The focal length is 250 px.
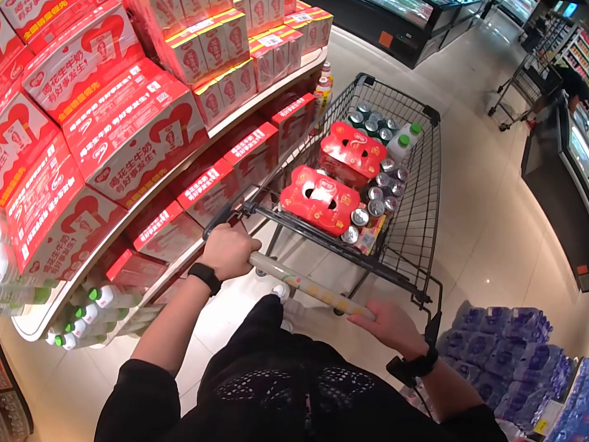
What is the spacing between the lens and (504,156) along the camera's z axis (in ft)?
7.01

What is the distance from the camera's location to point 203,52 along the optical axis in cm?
40.0

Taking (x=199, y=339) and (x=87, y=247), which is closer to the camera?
(x=87, y=247)

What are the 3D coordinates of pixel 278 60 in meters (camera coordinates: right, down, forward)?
(-0.037, -0.430, 0.576)

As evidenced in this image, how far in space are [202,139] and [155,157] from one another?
0.428 ft

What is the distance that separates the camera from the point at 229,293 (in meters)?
1.38

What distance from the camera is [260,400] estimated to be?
20.6 cm

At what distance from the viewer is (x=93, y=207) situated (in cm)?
40.4

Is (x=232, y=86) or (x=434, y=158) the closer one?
(x=232, y=86)

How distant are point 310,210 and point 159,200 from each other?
42.3cm

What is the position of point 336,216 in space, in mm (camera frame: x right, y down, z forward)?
(110, -12, 667)

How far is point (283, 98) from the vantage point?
794 millimetres

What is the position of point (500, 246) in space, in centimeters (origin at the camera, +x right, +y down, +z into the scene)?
(205.6, 21.5, 188.6)

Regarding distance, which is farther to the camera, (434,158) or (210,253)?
(434,158)

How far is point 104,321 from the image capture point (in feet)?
2.23

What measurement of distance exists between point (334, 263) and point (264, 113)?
3.303 ft

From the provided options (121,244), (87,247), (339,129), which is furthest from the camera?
(339,129)

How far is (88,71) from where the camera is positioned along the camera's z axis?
348mm

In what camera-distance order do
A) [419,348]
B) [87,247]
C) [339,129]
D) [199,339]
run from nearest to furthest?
[419,348] → [87,247] → [339,129] → [199,339]

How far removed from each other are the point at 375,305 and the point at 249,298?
1.08m

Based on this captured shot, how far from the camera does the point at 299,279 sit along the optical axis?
43.6 cm

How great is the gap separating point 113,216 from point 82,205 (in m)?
0.11

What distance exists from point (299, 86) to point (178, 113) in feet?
1.78
